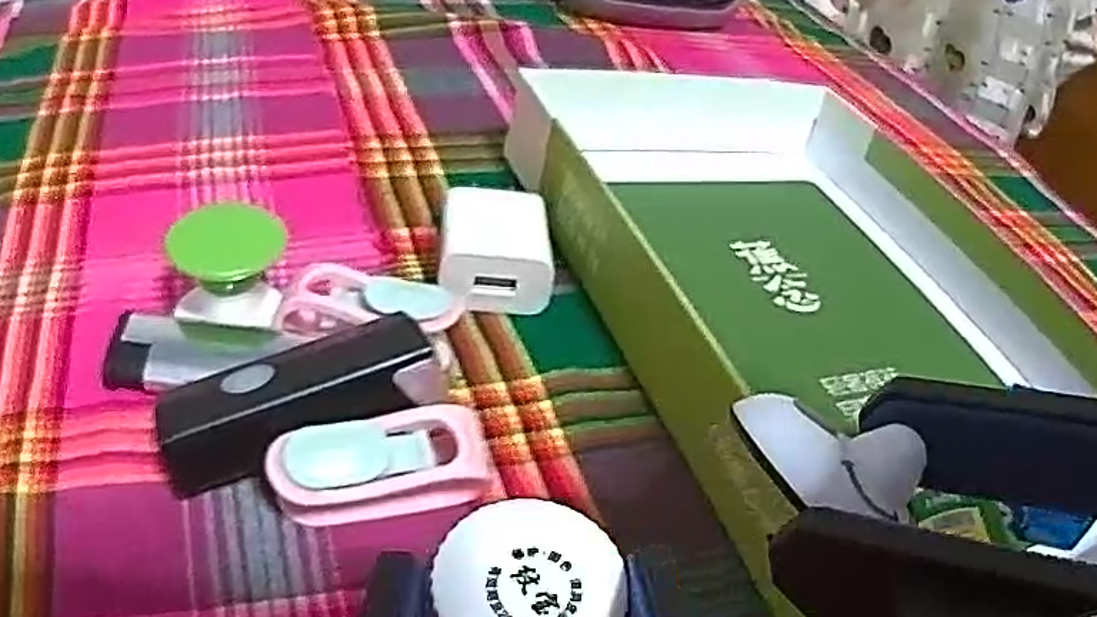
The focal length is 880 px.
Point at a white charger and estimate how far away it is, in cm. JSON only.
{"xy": [499, 263], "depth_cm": 25.2}
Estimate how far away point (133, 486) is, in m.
0.194
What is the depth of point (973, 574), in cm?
9.4
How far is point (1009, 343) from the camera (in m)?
0.278
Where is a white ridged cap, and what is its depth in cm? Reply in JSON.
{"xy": [530, 599], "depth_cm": 11.2}
